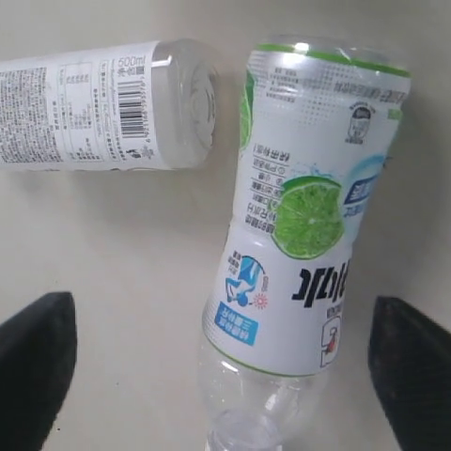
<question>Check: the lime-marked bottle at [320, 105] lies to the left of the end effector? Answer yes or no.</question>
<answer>No.</answer>
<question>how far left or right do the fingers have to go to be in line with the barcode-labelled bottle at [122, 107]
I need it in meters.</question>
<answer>Left 0.048 m.</answer>
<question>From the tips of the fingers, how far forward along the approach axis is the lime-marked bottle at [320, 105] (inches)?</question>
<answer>3.0 in.</answer>
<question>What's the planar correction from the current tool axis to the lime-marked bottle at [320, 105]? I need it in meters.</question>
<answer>Right 0.035 m; up 0.045 m.</answer>
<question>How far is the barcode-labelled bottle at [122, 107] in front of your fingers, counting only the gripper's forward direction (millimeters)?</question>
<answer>113 mm.</answer>
